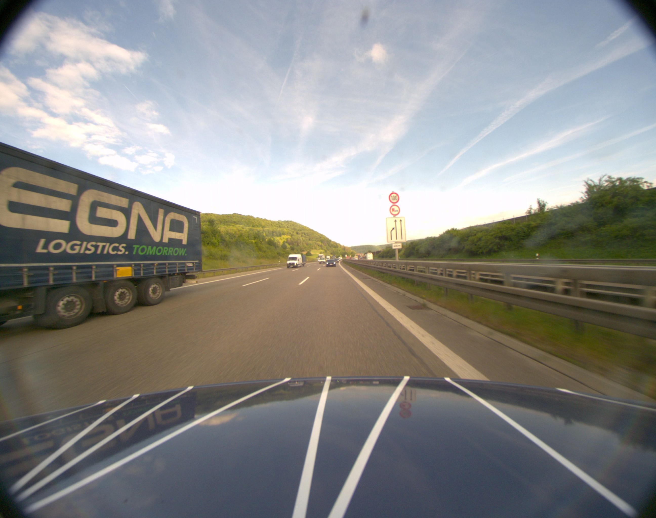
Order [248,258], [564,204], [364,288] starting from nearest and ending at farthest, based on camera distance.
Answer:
[364,288] → [564,204] → [248,258]

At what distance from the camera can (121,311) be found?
23.1 ft

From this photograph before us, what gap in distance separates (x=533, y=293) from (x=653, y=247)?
2587 centimetres

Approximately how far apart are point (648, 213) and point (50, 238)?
38200mm

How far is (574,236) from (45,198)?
40780 millimetres

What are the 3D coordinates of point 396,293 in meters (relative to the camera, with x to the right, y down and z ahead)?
(2.90, 1.37, 9.86)

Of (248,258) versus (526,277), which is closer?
(526,277)

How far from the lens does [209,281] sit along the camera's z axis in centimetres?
1948

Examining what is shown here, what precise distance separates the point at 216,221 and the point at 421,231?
181ft

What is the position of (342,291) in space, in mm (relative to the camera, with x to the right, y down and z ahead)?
(630, 1470, 11270)

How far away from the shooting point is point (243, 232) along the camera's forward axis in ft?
226

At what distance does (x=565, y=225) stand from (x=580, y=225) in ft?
4.82

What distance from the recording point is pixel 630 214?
914 inches

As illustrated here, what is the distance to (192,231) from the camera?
10681 millimetres

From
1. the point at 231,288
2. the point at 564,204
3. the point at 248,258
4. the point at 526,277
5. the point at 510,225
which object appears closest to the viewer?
the point at 526,277

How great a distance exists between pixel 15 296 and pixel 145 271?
299 centimetres

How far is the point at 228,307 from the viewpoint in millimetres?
8293

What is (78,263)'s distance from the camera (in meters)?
5.84

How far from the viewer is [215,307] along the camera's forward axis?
8308 mm

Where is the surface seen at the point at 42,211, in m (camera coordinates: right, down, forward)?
(-6.41, -1.12, 5.15)

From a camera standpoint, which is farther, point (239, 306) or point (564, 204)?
point (564, 204)

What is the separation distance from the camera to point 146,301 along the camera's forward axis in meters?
8.09

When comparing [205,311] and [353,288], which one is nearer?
[205,311]
